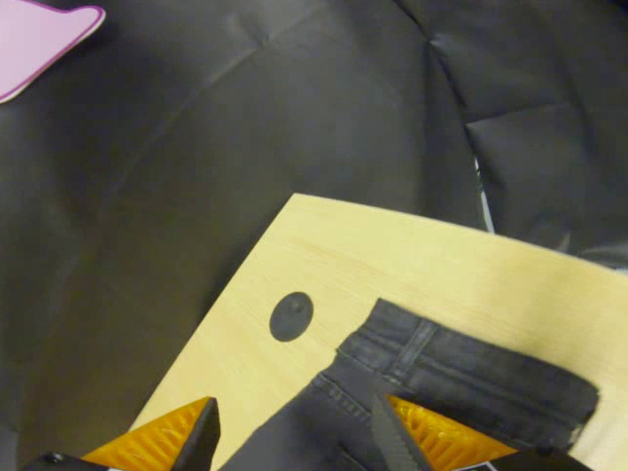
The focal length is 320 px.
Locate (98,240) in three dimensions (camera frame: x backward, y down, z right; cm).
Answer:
(-28.2, -0.1, -23.1)

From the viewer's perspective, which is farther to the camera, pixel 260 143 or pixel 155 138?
pixel 260 143

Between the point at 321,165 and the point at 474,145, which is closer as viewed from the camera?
the point at 321,165

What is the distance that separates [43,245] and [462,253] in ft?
1.285

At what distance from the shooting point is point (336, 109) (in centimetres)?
42.0

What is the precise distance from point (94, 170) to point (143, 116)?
0.088m

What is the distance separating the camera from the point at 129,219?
305 mm

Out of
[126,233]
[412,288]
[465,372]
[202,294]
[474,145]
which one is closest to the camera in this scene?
[465,372]

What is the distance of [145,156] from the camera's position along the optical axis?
30.7 cm

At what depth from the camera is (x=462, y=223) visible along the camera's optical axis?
0.686 m

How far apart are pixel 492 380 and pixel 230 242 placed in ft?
1.127

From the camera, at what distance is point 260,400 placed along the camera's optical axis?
0.236m

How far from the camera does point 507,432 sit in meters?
0.108

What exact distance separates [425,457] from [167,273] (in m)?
0.349

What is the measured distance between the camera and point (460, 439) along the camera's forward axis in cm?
8.5

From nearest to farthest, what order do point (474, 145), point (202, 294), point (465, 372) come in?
point (465, 372) < point (202, 294) < point (474, 145)

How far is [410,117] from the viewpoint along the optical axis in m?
0.455

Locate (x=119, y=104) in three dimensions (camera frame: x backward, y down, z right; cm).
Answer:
(-27.2, -17.5, -20.8)

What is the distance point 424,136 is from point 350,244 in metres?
0.307

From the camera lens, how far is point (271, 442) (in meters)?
0.193

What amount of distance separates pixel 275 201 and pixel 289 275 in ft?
0.472

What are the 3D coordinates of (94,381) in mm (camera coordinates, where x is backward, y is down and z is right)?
(-293, 208, -287)
